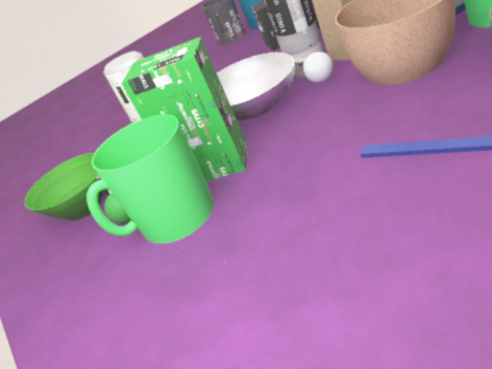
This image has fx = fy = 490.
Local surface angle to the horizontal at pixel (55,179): 60 deg
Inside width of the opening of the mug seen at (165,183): 9 cm
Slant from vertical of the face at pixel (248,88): 53 deg
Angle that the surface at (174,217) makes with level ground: 86 deg
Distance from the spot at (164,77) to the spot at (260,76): 24 cm
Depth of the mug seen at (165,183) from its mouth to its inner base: 10 cm
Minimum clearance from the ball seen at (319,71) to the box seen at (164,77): 13 cm
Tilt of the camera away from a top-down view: 58 deg
